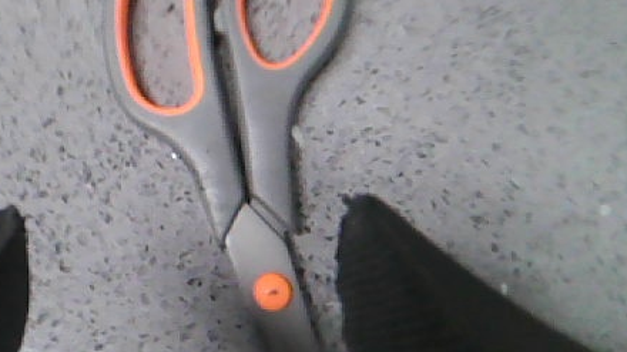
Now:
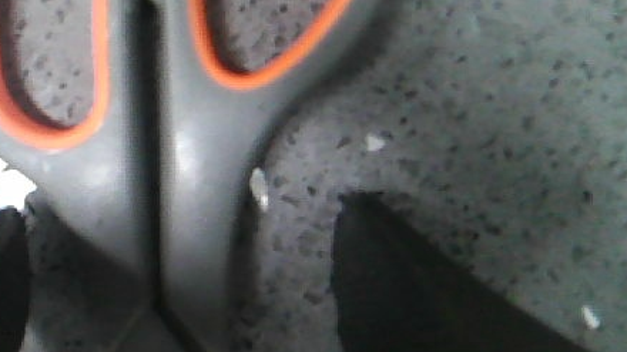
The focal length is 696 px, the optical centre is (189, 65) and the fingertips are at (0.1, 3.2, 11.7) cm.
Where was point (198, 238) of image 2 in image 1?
[267, 159]
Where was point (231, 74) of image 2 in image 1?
[270, 64]
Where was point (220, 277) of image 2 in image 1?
[284, 182]
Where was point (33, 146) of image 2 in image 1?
[161, 114]
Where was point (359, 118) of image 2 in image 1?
[349, 88]
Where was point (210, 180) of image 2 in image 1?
[268, 123]
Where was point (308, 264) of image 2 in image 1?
[336, 175]
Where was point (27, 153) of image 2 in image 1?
[158, 118]
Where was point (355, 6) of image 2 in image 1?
[331, 22]
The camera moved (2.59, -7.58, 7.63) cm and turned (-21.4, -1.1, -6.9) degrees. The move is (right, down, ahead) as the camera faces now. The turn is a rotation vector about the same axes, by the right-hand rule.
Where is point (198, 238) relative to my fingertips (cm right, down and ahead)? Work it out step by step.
Match in image 1: (267, 159)
Lens distortion: small
Without the rotation = (267, 159) rotated by (21.4, 1.1, 6.9) degrees = (286, -94)
Parallax in y = -94 - 238 = -332 px
Pixels from centre = -94 - 65 = -159 px
Depth = (focal length * move down - pixels from centre * move ahead) / parallax = (696 * (-7.58) - (-159) * 7.63) / (-332) = (-5275.68 - (-1213.17)) / (-332) = -4062.51 / (-332) = 12.2 cm
Right of the camera = (x - centre x) * depth / focal length = (198 - 189) * 12.2 / 696 = 0.2 cm
Down from the camera = (y - centre y) * depth / focal length = (238 - 65) * 12.2 / 696 = 3.0 cm
From the fingertips = (right, down, depth) - fingertips = (0.2, 3.0, 12.2) - (0.1, 3.2, 11.7) = (0.1, -0.2, 0.5) cm
Between the fingers? maybe
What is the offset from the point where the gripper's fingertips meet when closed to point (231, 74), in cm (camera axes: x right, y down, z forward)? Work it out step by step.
Match in image 1: (270, 64)
Lens distortion: small
Without the rotation = (270, 64) rotated by (21.4, 1.1, 6.9) degrees = (306, -197)
Parallax in y = -197 - 74 = -271 px
Pixels from centre = -197 - 65 = -262 px
Depth = (focal length * move down - pixels from centre * move ahead) / parallax = (696 * (-7.58) - (-262) * 7.63) / (-271) = (-5275.68 - (-1999.06)) / (-271) = -3276.62 / (-271) = 12.1 cm
Right of the camera = (x - centre x) * depth / focal length = (231 - 189) * 12.1 / 696 = 0.7 cm
Down from the camera = (y - centre y) * depth / focal length = (74 - 65) * 12.1 / 696 = 0.2 cm
From the fingertips = (right, down, depth) - fingertips = (0.7, 0.2, 12.1) - (0.1, 3.2, 11.7) = (0.6, -3.0, 0.4) cm
Between the fingers? no
